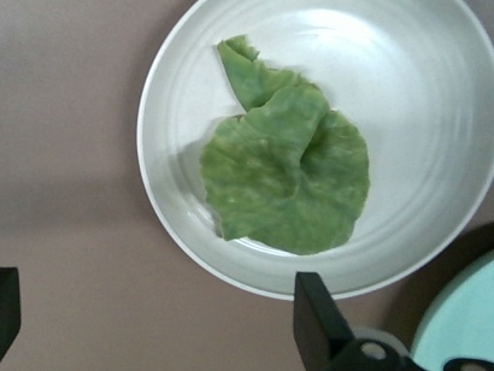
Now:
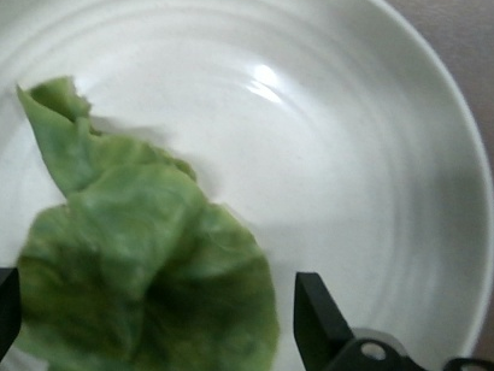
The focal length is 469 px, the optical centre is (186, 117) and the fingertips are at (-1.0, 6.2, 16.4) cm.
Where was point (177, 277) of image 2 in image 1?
[312, 153]
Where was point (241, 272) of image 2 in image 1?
[351, 149]
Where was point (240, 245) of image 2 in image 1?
[349, 134]
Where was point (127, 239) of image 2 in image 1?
[289, 132]
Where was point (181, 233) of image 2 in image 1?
[316, 127]
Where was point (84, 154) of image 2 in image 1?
[258, 82]
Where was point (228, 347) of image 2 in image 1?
[341, 193]
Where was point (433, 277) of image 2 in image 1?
[463, 158]
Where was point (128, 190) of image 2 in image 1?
[285, 103]
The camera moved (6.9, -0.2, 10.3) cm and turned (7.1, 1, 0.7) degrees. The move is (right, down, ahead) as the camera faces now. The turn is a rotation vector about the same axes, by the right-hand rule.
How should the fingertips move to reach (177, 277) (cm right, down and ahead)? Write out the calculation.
Same point in image 1: (312, 153)
Lens distortion: small
With the camera's turn undone = (312, 153) rotated by (-7.1, -1, -0.7) degrees = (306, 210)
Parallax in x = 306 - 177 = 129 px
Pixels from centre = 306 - 186 = 120 px
Depth = (focal length · move right - pixels from centre · move ahead) / parallax = (469 · 6.9 - 120 · 10.3) / 129 = (3236.1 - 1236) / 129 = 2000.1 / 129 = 15.5 cm
Right of the camera = (x - centre x) · depth / focal length = (177 - 186) · 15.5 / 469 = -0.3 cm
Down from the camera = (y - centre y) · depth / focal length = (277 - 117) · 15.5 / 469 = 5.3 cm
Offset = (right, down, depth) - fingertips = (-0.3, 5.3, 15.5) - (-1.0, 6.2, 16.4) = (0.7, -0.9, -0.9) cm
Between the fingers? yes
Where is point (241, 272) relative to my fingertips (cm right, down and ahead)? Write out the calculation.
Same point in image 1: (351, 149)
Lens distortion: small
With the camera's turn undone = (351, 149) rotated by (-7.1, -1, -0.7) degrees = (345, 206)
Parallax in x = 345 - 241 = 104 px
Pixels from centre = 345 - 186 = 159 px
Depth = (focal length · move right - pixels from centre · move ahead) / parallax = (469 · 6.9 - 159 · 10.3) / 104 = (3236.1 - 1637.7) / 104 = 1598.4 / 104 = 15.4 cm
Right of the camera = (x - centre x) · depth / focal length = (241 - 186) · 15.4 / 469 = 1.8 cm
Down from the camera = (y - centre y) · depth / focal length = (272 - 117) · 15.4 / 469 = 5.1 cm
Offset = (right, down, depth) - fingertips = (1.8, 5.1, 15.4) - (-1.0, 6.2, 16.4) = (2.8, -1.1, -1.0) cm
Between the fingers? maybe
